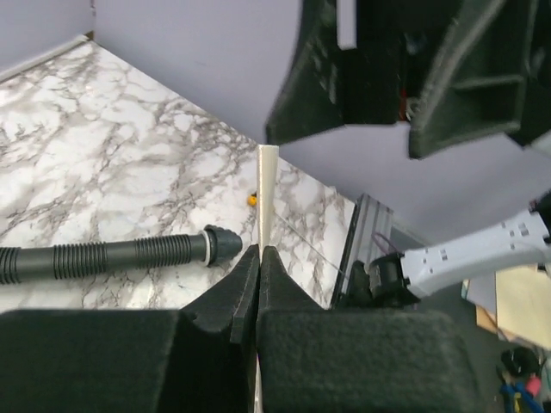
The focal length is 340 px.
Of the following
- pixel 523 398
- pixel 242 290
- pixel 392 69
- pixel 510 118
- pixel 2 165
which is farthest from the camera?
pixel 523 398

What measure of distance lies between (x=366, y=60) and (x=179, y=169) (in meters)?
0.508

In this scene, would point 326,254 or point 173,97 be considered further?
point 173,97

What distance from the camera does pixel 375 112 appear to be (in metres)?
0.213

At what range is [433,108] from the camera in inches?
5.02

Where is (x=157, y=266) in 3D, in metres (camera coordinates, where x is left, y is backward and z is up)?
(0.176, -0.493, -0.081)

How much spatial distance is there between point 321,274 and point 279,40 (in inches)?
18.26

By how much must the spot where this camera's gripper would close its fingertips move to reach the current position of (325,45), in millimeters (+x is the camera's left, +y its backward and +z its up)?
(-35, -52, 118)

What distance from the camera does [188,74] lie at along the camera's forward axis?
0.773 meters

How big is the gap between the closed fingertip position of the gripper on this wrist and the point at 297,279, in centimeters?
49.2

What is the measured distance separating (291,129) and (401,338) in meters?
0.170

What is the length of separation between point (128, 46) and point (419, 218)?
810 millimetres

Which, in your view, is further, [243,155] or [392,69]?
[243,155]

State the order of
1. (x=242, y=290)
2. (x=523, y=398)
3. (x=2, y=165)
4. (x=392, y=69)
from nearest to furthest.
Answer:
(x=242, y=290), (x=392, y=69), (x=2, y=165), (x=523, y=398)

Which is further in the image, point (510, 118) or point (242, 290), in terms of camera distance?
point (510, 118)

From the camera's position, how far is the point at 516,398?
0.660 metres

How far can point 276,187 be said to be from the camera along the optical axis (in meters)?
0.742

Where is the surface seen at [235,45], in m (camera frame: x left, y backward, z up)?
(0.088, -0.691, 0.341)

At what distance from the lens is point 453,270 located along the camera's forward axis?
0.473m

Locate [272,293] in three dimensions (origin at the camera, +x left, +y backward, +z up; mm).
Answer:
(2, -90, -22)

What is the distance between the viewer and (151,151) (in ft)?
2.123

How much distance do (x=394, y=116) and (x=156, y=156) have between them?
0.540 m

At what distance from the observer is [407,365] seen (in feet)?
0.099

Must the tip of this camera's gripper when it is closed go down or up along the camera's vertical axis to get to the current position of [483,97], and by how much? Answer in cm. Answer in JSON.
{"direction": "up", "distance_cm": 7.4}

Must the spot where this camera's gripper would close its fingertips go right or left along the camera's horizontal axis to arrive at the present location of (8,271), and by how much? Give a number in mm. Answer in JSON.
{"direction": "left", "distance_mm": 320}

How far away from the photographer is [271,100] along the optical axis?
0.747m

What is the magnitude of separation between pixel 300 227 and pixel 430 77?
57.9cm
